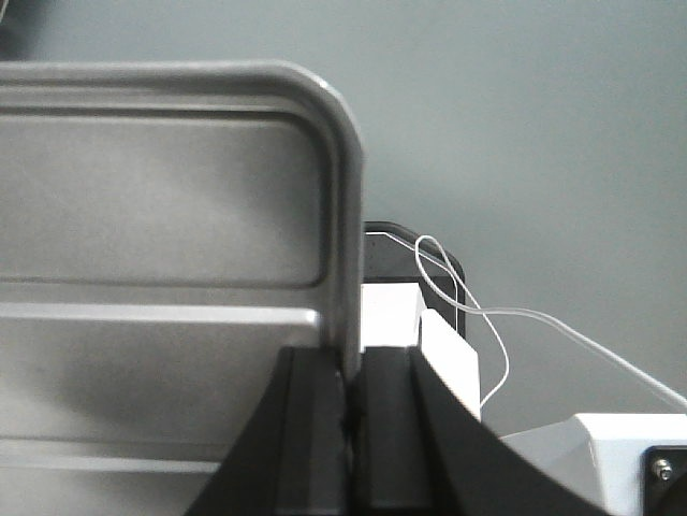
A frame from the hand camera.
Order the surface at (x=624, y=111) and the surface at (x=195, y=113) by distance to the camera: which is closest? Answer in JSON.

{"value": "surface at (x=195, y=113)"}

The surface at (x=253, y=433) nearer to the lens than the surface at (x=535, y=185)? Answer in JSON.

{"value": true}

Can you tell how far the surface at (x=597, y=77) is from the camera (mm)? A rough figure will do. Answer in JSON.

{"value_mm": 895}

